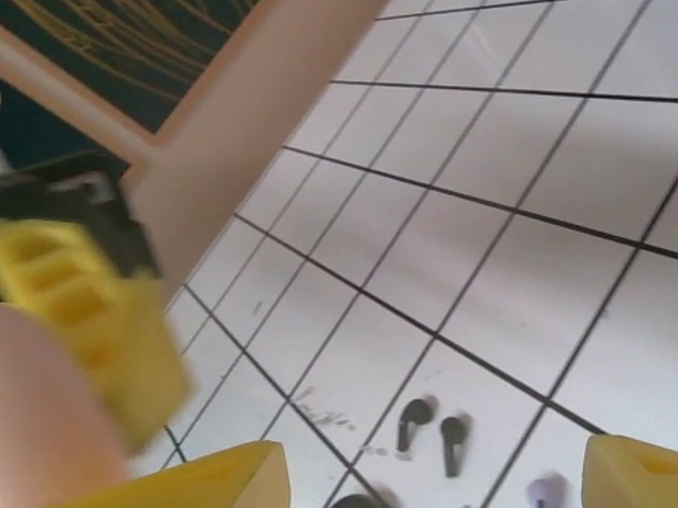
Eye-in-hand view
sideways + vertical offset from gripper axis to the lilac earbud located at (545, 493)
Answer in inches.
Go 2.2 in to the right and 6.2 in down.

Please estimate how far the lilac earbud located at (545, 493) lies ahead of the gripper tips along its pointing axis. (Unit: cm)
Around 13.3 cm to go.

